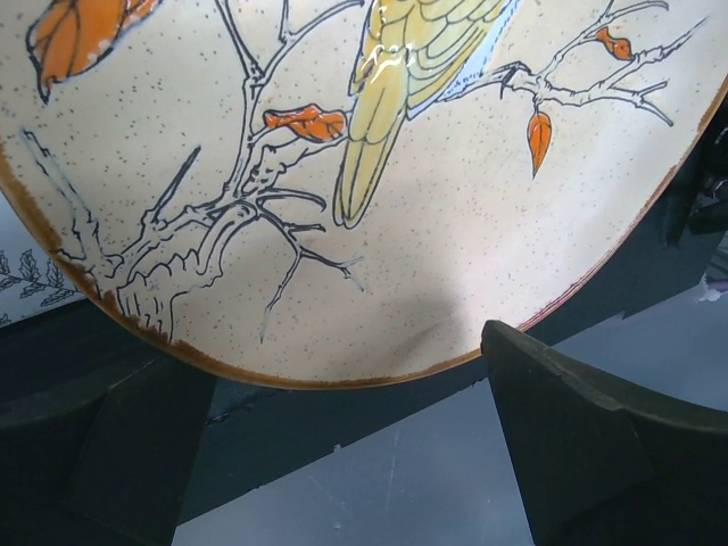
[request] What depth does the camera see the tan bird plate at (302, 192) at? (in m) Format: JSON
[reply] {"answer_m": 0.117}
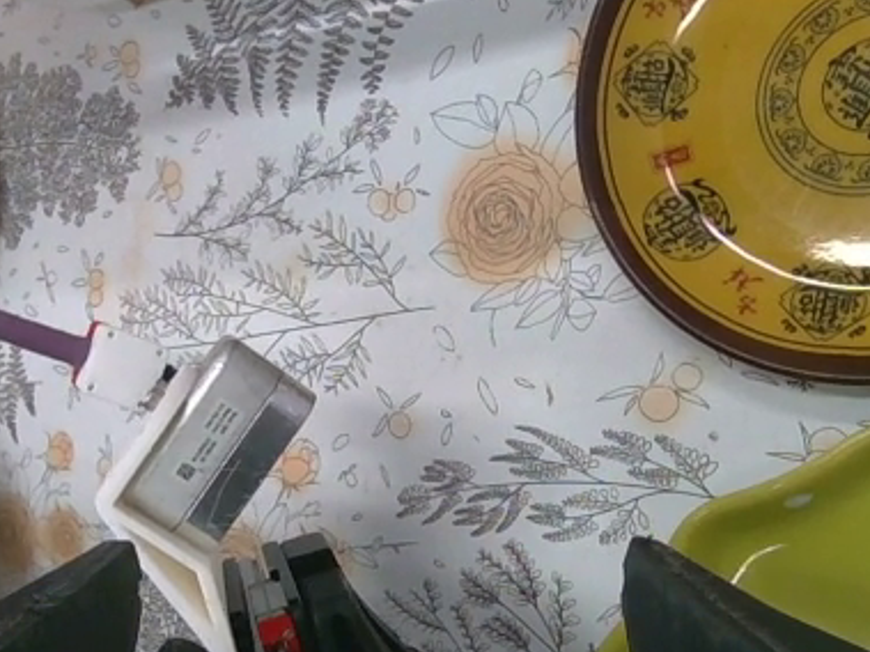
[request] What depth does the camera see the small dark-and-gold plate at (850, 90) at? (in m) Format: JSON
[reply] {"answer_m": 0.226}
